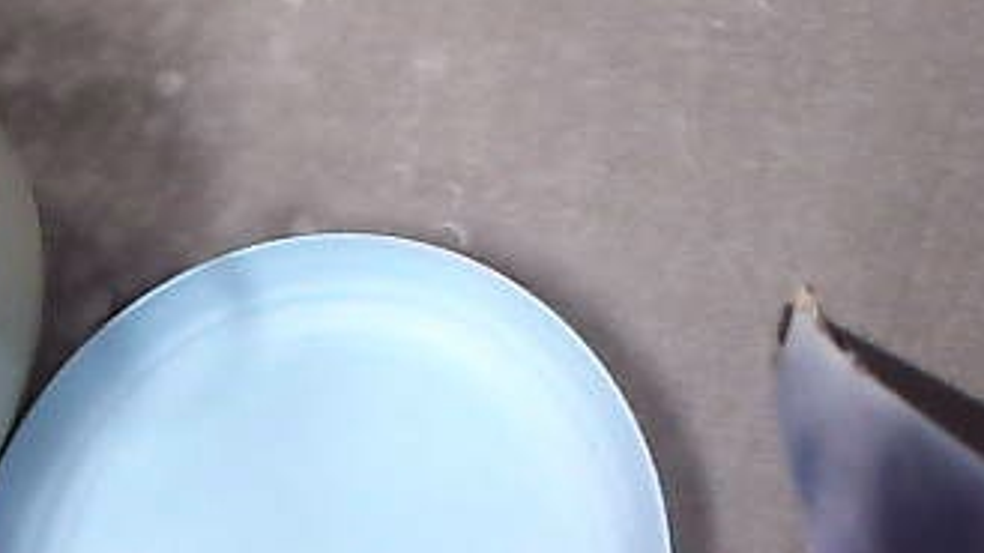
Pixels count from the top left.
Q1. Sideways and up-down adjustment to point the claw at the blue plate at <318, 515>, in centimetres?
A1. left: 0.1, down: 18.9

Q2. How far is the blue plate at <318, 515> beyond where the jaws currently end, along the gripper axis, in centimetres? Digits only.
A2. 20.6

